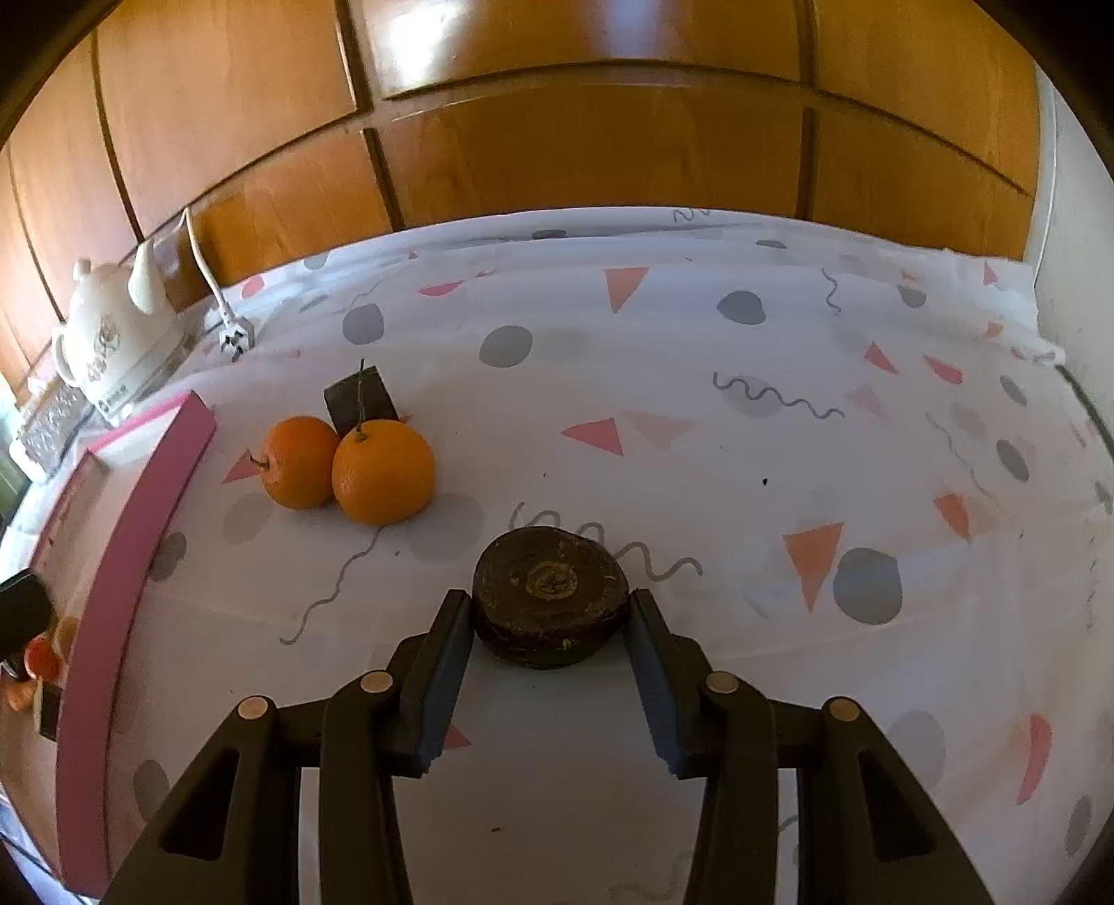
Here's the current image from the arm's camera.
Input: From which side should air be blown at the dark block seen at (x=377, y=400) to move it away from the photo's middle, left or right?
Output: right
Input: Stretching a string straight from the camera to each, which of the dark brown round fruit seen at (x=551, y=592) or the dark block seen at (x=377, y=400) needs more string?
Output: the dark block
Input: For the quickest grab of the dark block seen at (x=377, y=400), should the gripper parked at the right or left edge of the picture be used?
Output: left
Input: Scanning upward from the bottom edge of the image, which of the dark brown round fruit seen at (x=551, y=592) or the dark block seen at (x=377, y=400) do you hit first?
Output: the dark brown round fruit
Input: If a sonar at the camera pinged, whose echo would come back last, the dark brown round fruit seen at (x=551, y=592) or the dark block seen at (x=377, y=400)?
Output: the dark block
